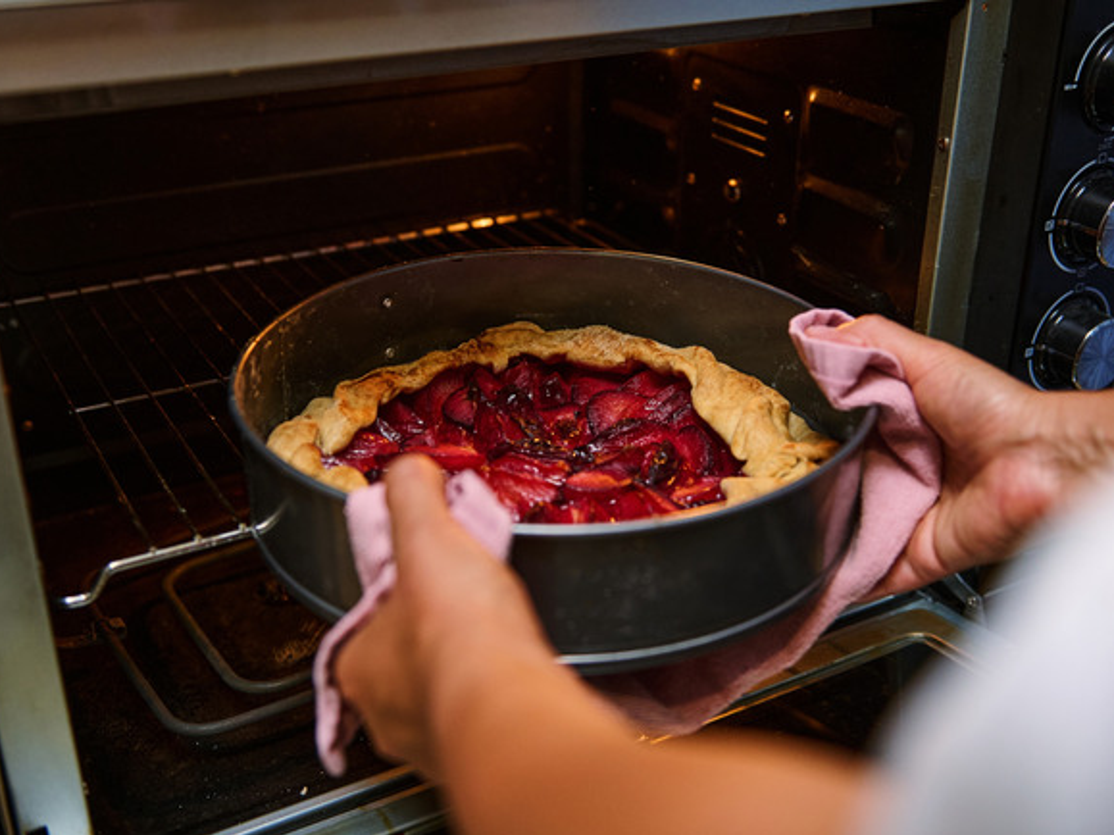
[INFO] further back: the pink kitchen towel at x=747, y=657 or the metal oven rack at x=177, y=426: metal oven rack
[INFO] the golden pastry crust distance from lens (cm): 77.9
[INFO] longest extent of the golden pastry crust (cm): 23.2
